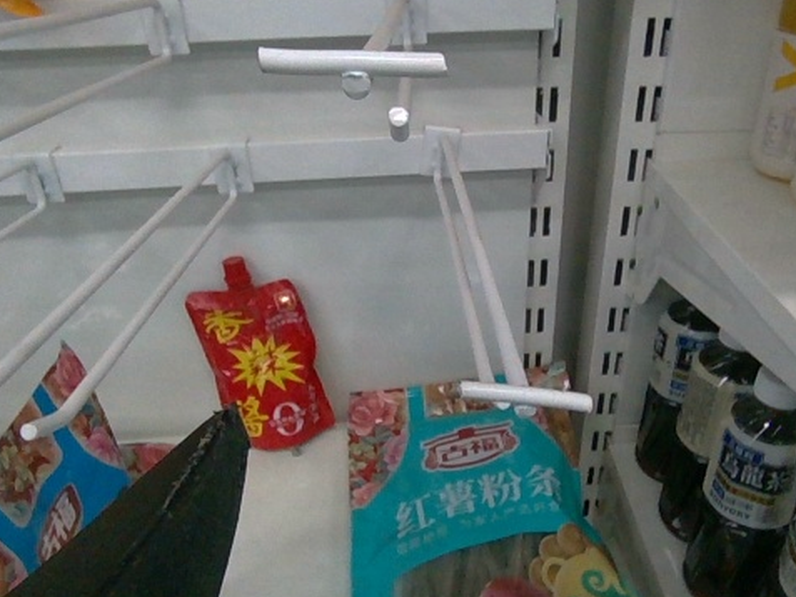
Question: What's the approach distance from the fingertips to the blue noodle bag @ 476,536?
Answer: Approx. 9.2 in.

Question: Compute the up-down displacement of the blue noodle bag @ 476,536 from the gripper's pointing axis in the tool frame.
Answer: It's 12.0 in down.

